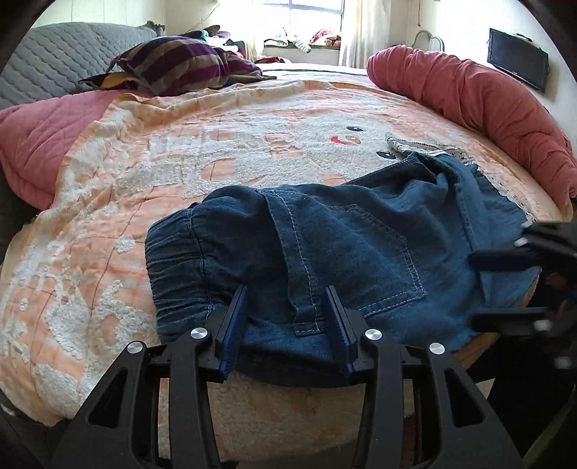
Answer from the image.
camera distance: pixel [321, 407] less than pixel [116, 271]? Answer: Yes.
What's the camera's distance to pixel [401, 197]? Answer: I'd estimate 18.2 centimeters.
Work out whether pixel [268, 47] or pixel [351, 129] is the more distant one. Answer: Pixel [268, 47] is farther.
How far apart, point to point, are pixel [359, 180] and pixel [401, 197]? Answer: It's about 5.1 centimeters.
